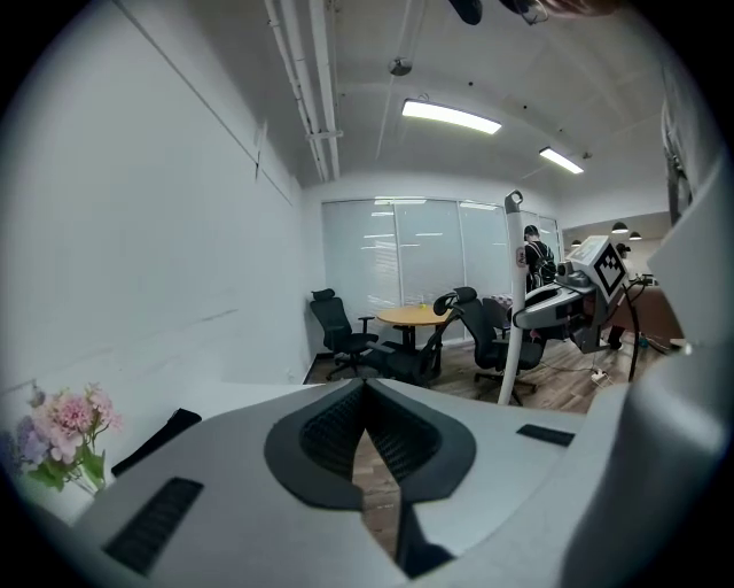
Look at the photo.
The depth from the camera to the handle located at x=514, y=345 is 0.22 meters.
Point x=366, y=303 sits 2.59 meters from the camera.
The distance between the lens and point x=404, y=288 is 2.60 meters.
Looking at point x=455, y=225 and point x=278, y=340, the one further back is point x=455, y=225.
